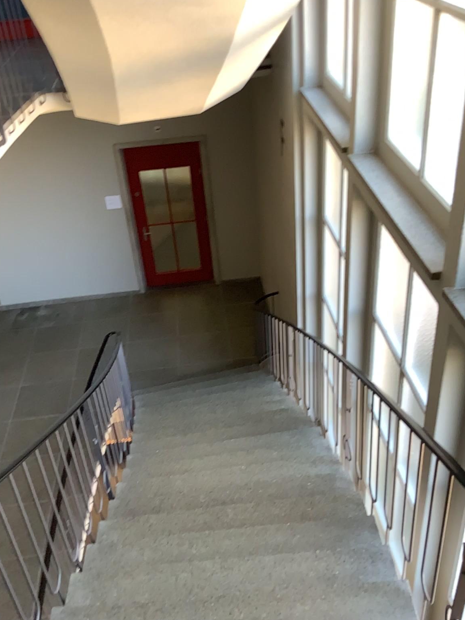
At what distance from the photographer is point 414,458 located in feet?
10.3

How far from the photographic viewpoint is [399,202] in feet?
11.4

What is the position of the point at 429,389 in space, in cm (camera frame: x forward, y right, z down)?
(310, 96, 39)

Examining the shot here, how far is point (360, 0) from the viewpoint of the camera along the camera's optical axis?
365 cm

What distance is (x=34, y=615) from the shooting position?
2.63m

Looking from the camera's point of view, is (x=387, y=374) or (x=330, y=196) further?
(x=330, y=196)

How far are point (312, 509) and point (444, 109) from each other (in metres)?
2.31

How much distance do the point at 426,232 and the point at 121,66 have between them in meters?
2.30

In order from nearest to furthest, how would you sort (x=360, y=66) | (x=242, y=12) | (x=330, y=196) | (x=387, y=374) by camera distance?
(x=242, y=12)
(x=360, y=66)
(x=387, y=374)
(x=330, y=196)

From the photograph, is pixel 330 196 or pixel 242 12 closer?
pixel 242 12

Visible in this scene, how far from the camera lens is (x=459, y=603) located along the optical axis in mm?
2299

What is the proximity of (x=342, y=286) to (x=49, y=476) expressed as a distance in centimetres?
261

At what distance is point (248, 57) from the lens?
459 centimetres

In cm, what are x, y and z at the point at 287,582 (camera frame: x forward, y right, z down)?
(297, 26, 126)

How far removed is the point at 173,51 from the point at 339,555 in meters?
3.05

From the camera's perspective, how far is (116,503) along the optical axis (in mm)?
4143

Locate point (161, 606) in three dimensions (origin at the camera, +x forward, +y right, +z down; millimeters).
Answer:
(2893, -320, 1333)

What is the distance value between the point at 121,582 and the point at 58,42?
10.2 ft

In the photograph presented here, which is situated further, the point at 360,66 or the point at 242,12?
the point at 360,66

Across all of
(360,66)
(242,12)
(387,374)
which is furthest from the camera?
(387,374)

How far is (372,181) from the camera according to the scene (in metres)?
3.83

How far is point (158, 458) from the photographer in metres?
4.89

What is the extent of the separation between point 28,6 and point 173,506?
297 cm
